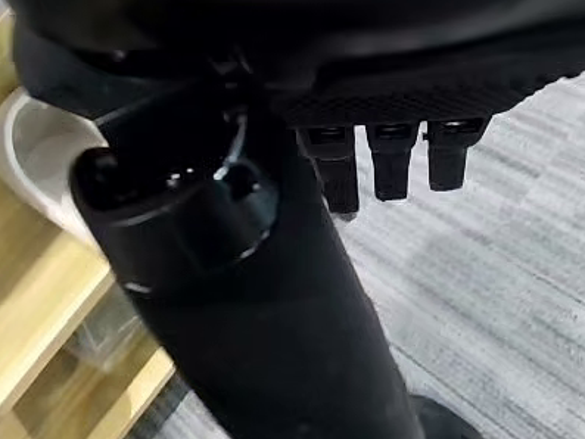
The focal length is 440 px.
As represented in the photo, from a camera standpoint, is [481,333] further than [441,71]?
Yes

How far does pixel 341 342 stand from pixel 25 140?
45.3 cm

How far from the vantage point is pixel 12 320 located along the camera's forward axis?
442mm

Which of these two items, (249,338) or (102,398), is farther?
(102,398)

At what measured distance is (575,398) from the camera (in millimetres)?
474

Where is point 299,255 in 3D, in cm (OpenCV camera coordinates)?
(0.1, 0.5, 6.6)

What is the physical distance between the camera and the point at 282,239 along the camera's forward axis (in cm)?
6.4

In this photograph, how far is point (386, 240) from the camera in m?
0.625

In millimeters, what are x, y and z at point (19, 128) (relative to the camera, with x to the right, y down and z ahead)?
(-244, -81, 441)

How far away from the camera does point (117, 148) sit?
0.062 m

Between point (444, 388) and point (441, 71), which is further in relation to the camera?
point (444, 388)

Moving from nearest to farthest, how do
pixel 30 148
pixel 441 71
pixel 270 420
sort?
pixel 441 71
pixel 270 420
pixel 30 148

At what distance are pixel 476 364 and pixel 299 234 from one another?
540 millimetres

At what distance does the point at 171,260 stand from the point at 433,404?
1.801 feet

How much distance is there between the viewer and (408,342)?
56.1 centimetres

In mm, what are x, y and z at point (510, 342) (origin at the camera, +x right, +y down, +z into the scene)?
(270, 152, 518)

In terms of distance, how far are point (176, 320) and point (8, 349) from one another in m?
0.447

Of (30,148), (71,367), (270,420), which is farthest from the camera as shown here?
(71,367)

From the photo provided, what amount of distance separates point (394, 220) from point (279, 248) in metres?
0.588

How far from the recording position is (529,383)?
1.626 ft

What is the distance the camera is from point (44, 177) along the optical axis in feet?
1.390

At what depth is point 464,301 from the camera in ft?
1.820

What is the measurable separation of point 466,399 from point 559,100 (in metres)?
0.436
